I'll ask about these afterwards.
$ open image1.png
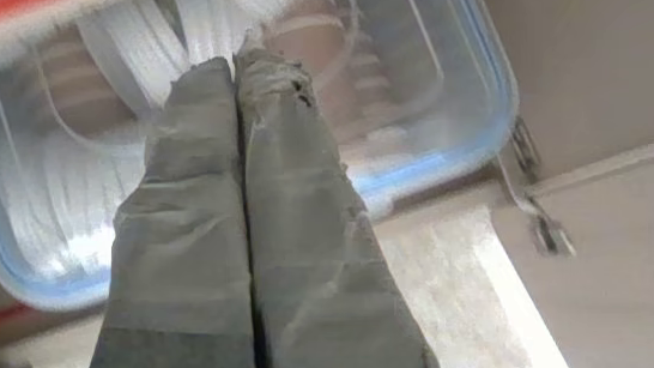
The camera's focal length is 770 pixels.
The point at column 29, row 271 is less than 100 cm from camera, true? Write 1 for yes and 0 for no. 1
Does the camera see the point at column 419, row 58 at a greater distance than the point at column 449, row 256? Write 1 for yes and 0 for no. 0
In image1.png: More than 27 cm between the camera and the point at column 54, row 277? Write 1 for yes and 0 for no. 1
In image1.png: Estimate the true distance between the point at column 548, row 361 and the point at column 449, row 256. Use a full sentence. Between the point at column 548, row 361 and the point at column 449, row 256, the distance is 11.8 cm.
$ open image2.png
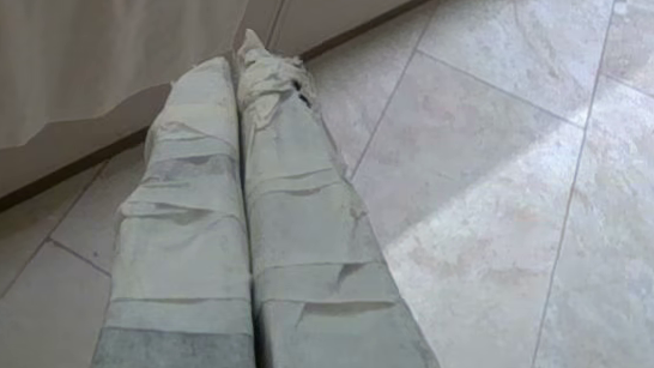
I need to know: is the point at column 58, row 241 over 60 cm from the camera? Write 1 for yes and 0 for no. 1
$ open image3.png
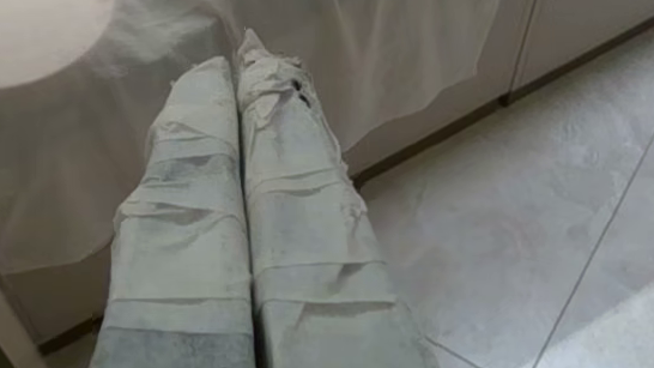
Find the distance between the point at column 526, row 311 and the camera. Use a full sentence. The depth of the point at column 526, row 311 is 117.9 cm.
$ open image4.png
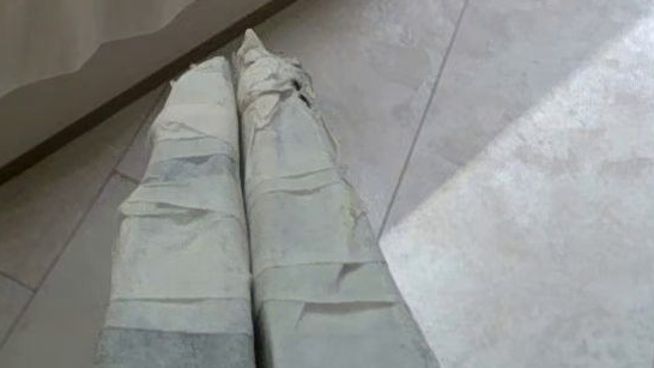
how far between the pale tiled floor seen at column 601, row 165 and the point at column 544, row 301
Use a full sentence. The pale tiled floor seen at column 601, row 165 and the point at column 544, row 301 sit about 24.5 cm from each other.
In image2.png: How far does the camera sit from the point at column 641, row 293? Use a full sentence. Looking through the camera, the point at column 641, row 293 is about 135.1 cm away.
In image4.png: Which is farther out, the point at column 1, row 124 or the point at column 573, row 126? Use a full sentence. When the point at column 1, row 124 and the point at column 573, row 126 are compared by camera distance, the farther is the point at column 573, row 126.
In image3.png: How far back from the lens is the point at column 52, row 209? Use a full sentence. Relative to the camera, the point at column 52, row 209 sits at a depth of 84.8 cm.
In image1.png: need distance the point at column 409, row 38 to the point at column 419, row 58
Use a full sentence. Taking depth into account, the point at column 409, row 38 and the point at column 419, row 58 are 1.8 cm apart.
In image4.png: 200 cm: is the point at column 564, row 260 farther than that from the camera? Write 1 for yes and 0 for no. 0
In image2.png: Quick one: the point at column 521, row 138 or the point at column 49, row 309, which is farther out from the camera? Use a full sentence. Between the point at column 521, row 138 and the point at column 49, row 309, the one that lies farther from the camera is the point at column 521, row 138.
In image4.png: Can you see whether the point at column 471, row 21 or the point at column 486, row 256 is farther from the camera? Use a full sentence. Given the point at column 471, row 21 and the point at column 486, row 256, the farther one from the lens is the point at column 471, row 21.
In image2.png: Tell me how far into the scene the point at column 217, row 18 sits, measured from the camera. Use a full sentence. From the look of it, the point at column 217, row 18 is 105.7 cm from the camera.
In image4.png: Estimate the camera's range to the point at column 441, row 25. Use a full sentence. In camera coordinates, the point at column 441, row 25 has a depth of 125.2 cm.
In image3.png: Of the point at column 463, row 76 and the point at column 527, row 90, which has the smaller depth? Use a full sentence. Comparing how far the point at column 463, row 76 and the point at column 527, row 90 are from the camera, the nearer is the point at column 463, row 76.
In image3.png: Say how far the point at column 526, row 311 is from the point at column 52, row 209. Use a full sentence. The point at column 526, row 311 and the point at column 52, row 209 are 68.8 cm apart.
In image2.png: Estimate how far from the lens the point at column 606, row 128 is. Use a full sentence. The range from the camera to the point at column 606, row 128 is 158.0 cm.
